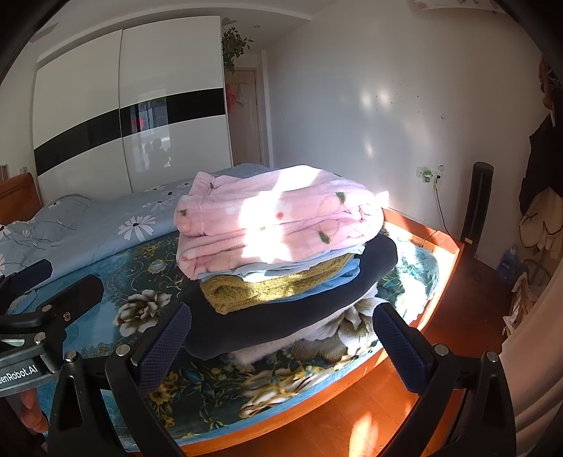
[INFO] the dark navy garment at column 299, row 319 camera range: 12.5 inches
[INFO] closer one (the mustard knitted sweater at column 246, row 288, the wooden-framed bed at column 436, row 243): the mustard knitted sweater
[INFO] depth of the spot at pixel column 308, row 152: 111.6 inches
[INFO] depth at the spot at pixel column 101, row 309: 16.5 inches
